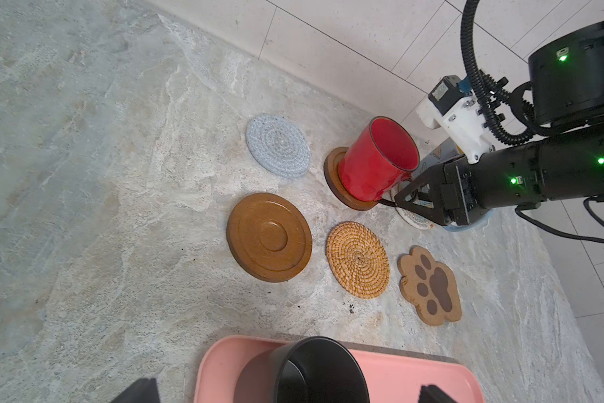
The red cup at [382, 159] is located thirty-three centimetres from the end effector's fingertips.
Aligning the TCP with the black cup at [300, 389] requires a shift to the right.
